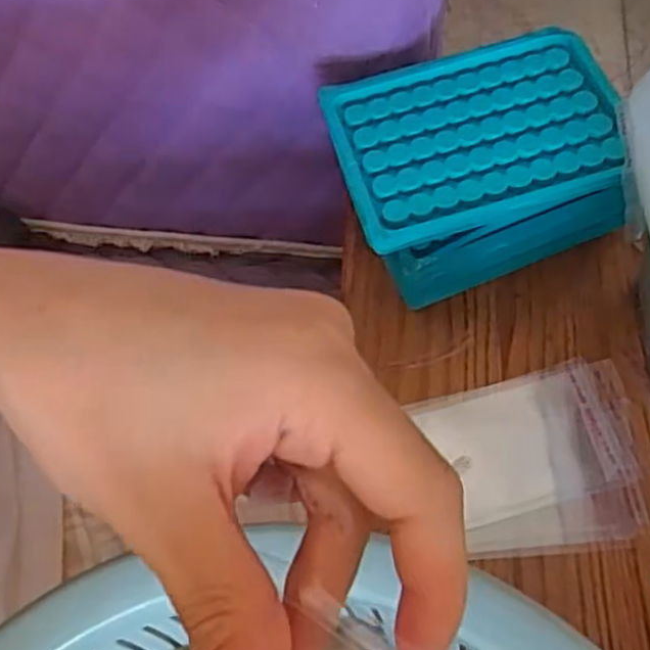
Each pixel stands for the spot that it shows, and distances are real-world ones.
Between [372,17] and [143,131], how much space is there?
154 millimetres

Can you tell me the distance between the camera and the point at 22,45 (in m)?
0.400

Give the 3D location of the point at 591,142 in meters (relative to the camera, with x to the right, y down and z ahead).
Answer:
(0.119, -0.082, 0.321)

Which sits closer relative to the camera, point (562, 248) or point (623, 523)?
point (623, 523)

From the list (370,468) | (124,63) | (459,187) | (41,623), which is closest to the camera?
(370,468)

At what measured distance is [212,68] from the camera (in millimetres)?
393

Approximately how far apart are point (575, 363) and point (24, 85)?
33.9 centimetres

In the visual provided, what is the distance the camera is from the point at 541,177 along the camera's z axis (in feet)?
1.046

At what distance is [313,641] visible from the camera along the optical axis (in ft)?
0.496

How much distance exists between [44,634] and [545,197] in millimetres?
253

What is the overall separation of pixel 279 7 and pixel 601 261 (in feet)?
0.691

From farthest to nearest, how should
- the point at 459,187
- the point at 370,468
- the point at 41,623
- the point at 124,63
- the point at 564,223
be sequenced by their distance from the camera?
the point at 124,63 > the point at 564,223 > the point at 459,187 > the point at 41,623 > the point at 370,468

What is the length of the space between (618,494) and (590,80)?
194mm

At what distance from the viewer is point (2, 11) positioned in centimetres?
38.4

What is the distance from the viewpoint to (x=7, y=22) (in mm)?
390

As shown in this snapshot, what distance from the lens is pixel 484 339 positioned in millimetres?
374

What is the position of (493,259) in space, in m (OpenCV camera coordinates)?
(0.084, -0.033, 0.360)

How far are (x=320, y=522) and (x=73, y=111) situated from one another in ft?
1.154

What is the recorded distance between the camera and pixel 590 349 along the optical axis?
36.4 cm

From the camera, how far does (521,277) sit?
0.383 m

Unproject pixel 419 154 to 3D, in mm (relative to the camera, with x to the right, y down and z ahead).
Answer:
(44, -78, 333)

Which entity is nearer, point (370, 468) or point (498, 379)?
point (370, 468)
